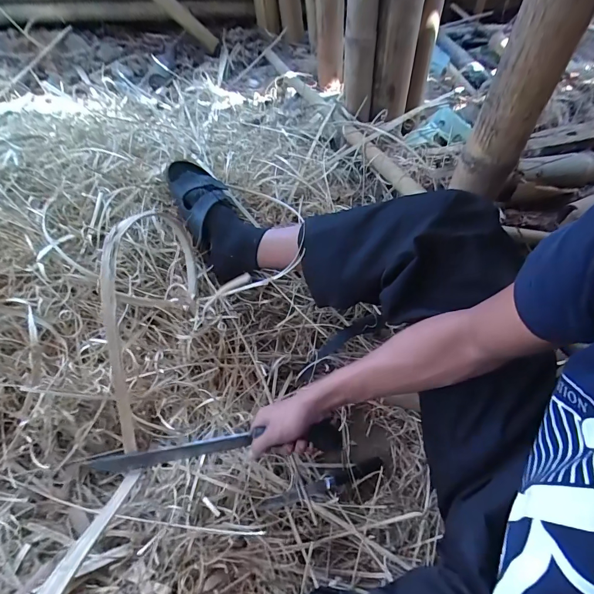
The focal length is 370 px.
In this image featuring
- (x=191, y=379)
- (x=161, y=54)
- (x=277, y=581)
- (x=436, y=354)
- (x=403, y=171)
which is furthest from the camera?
(x=161, y=54)

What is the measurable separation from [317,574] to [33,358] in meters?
0.524

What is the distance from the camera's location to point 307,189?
2.619ft

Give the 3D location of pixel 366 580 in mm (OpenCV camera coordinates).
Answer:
(100, 409, 531)

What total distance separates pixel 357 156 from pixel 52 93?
93.4 centimetres

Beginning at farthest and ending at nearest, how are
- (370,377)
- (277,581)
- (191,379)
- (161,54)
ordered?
(161,54) > (191,379) > (277,581) > (370,377)

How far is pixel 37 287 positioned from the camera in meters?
0.606

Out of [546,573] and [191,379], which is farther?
[191,379]

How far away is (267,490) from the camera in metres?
0.565

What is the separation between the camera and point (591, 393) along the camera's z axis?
0.231m

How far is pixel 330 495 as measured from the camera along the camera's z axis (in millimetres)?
581

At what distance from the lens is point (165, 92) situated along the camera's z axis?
1.242 metres

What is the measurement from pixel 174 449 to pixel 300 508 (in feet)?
0.691

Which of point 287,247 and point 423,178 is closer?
point 287,247

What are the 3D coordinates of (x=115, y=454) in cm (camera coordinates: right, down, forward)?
(-27.5, 23.9, 55.8)

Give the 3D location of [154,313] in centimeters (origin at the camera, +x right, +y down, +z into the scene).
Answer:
(-25.3, 2.9, 65.5)

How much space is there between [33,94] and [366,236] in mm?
1189

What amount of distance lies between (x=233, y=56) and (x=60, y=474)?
1424 mm

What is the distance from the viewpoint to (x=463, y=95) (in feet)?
4.055

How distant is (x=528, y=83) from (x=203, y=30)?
47.06 inches

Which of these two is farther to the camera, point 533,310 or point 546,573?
point 533,310

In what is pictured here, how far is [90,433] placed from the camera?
55.5 centimetres

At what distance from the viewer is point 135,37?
1371mm
